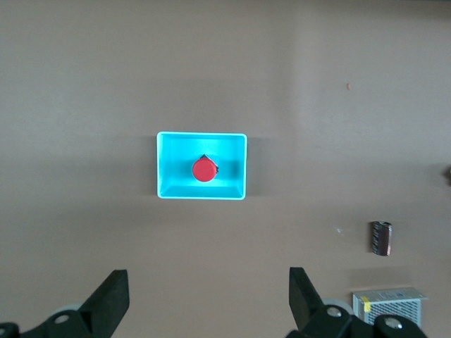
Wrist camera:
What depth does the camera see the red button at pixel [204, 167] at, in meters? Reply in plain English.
The red button at pixel [204, 167] is at a depth of 0.433 meters.
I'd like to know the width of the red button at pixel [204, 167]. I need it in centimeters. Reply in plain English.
The red button at pixel [204, 167] has a width of 3.8 centimeters.
